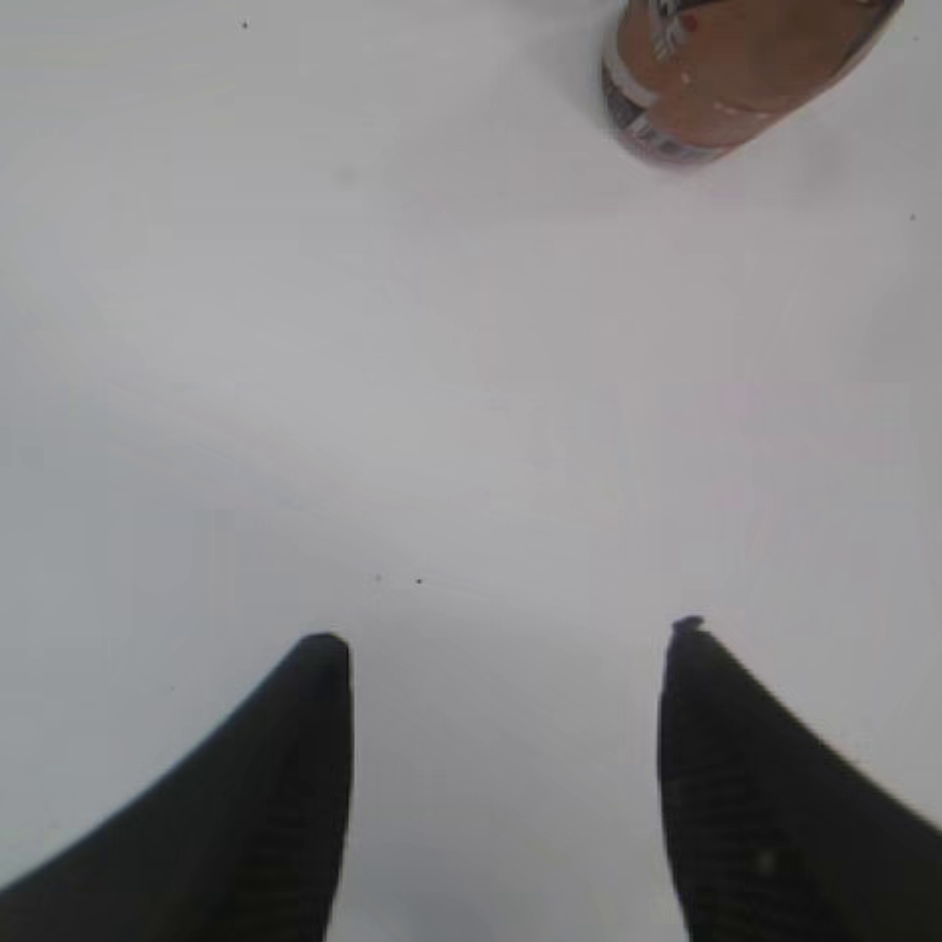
Lining up with the bottle at x=700, y=74 — what's the left/right and up/down move for the gripper? A rough figure will do.
52 millimetres to the right / 71 millimetres up
How much farther forward along the gripper's axis is the bottle at x=700, y=74 than the fingertips? A rough figure will do.
around 177 millimetres
